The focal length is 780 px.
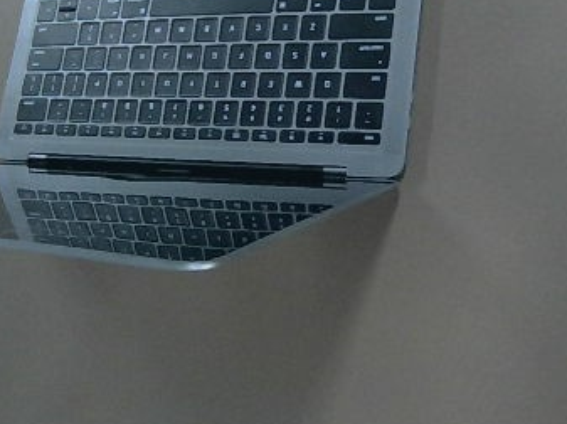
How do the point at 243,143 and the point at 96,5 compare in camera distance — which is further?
the point at 96,5

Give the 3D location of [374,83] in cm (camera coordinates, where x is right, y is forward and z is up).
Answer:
(5.3, 45.0, 7.5)

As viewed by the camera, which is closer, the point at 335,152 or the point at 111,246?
the point at 111,246

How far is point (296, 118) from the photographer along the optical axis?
1.534ft

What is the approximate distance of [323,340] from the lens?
0.447 meters

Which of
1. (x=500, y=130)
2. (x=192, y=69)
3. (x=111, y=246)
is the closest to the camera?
(x=111, y=246)

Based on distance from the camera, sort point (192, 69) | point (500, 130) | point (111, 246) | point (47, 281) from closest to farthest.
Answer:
point (111, 246) < point (500, 130) < point (192, 69) < point (47, 281)

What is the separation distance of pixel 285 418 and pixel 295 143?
0.519 feet

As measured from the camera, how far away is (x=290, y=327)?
0.457m

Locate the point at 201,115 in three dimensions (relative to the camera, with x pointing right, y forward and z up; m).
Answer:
(-0.052, 0.497, 0.062)

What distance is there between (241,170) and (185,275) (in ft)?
0.243

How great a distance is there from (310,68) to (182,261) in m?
0.241

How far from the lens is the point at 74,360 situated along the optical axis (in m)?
0.517

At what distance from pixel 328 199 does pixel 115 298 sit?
0.184 metres

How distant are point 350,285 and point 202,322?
0.321 ft

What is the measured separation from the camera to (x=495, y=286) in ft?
1.345

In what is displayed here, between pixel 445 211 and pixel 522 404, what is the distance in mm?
109

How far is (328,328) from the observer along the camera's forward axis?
44.7 centimetres

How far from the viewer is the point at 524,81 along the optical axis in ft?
1.381

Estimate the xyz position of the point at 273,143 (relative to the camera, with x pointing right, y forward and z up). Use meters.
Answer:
(-0.006, 0.472, 0.041)

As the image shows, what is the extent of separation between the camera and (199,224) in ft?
1.067

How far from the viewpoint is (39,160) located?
54.9 centimetres
